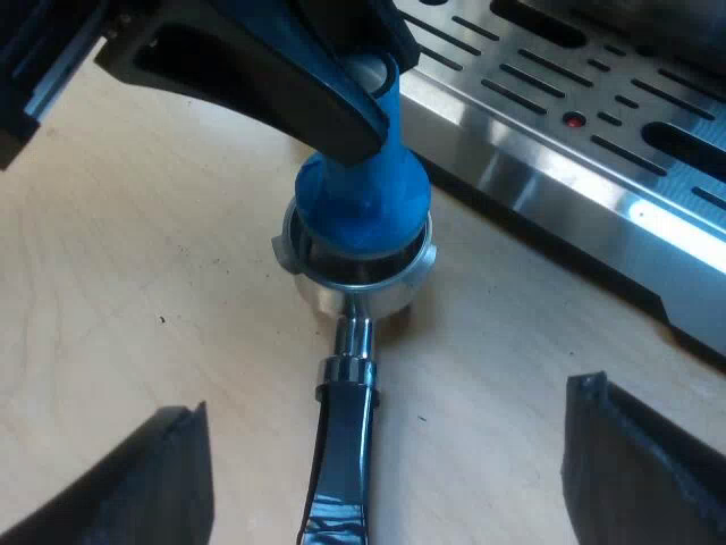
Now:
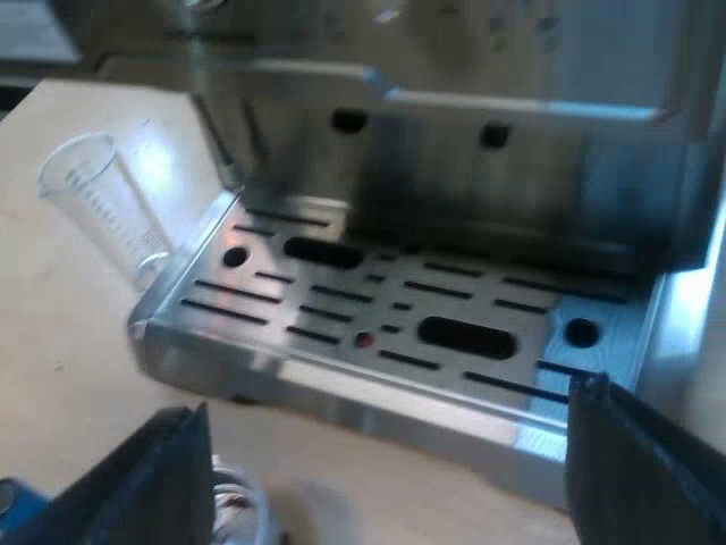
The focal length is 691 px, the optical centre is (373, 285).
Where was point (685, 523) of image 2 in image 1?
on the gripper
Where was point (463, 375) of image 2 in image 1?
[691, 189]
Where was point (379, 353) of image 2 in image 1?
[591, 138]
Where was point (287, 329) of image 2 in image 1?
[484, 83]
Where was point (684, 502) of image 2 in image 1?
on the gripper
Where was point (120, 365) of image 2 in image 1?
hidden
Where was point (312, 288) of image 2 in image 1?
[520, 53]
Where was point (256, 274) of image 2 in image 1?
[454, 18]
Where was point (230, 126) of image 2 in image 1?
out of view
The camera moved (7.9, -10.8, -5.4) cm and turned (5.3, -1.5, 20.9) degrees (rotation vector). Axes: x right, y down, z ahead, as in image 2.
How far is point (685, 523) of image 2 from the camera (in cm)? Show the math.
In image 1: it moves with the camera, so can't triangulate
Depth ≈ 8.0 cm
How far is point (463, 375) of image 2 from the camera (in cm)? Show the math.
In image 1: (691, 189)
Lens distortion: small
Without the rotation = (691, 189) rotated by (-5.3, 1.5, -20.9) degrees = (664, 142)
Shift in y = 142 - 375 = -233 px
Pixels from centre = 142 - 285 = -143 px
Depth = (focal length × move down - pixels from centre × move ahead) / shift = (691 × (-10.8) - (-143) × (-5.4)) / (-233) = (-7462.8 - 772.2) / (-233) = -8235 / (-233) = 35.3 cm
